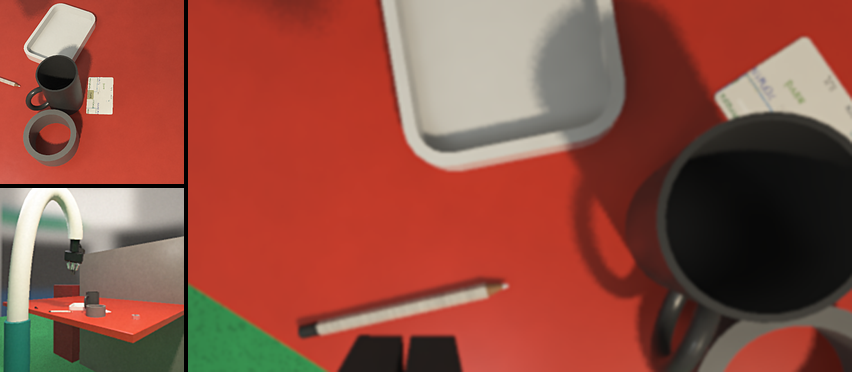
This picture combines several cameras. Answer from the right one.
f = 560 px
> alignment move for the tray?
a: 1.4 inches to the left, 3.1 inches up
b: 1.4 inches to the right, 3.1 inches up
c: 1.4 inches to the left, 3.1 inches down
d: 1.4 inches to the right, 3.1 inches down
b
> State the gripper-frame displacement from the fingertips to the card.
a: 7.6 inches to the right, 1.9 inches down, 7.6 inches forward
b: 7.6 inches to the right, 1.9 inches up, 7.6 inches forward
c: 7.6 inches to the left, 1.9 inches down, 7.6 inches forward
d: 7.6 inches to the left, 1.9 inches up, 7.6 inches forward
b
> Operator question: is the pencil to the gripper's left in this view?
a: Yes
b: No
a
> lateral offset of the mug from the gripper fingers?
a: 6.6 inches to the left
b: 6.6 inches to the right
b
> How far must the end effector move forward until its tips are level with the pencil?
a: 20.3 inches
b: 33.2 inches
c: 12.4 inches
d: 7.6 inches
d
